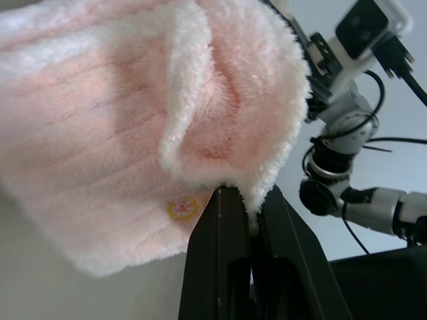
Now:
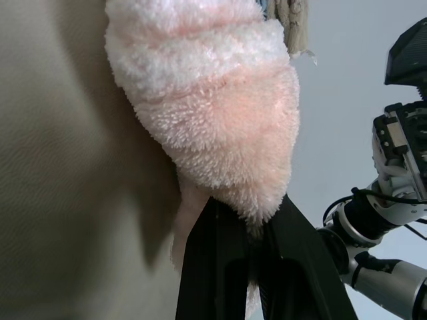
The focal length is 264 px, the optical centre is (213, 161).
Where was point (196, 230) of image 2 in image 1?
on the gripper
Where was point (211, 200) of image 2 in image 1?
on the gripper
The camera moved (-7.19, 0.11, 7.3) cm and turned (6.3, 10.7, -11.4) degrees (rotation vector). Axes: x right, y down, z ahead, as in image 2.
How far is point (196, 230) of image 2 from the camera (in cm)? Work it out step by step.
Same point in image 1: it moves with the camera, so can't triangulate
Depth by eye: about 6.4 cm
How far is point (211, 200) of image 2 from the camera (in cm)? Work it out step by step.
Same point in image 1: it moves with the camera, so can't triangulate
Depth by eye: about 6.8 cm
